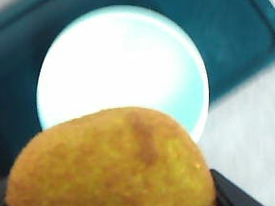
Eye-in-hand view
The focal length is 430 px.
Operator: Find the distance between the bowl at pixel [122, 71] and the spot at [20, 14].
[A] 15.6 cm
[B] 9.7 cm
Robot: B
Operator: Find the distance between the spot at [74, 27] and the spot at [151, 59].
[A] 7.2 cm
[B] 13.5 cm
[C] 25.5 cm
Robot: A
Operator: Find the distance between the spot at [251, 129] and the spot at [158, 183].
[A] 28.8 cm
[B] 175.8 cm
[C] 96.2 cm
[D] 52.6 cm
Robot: A
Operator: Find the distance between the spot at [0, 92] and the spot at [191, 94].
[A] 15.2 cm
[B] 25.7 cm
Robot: A
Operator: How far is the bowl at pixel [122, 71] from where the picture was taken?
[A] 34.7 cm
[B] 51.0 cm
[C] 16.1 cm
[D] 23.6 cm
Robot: A
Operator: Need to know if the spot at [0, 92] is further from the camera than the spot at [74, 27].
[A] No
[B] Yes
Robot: B
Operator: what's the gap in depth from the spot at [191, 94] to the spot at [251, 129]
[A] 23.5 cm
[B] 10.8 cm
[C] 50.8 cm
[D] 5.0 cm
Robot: D
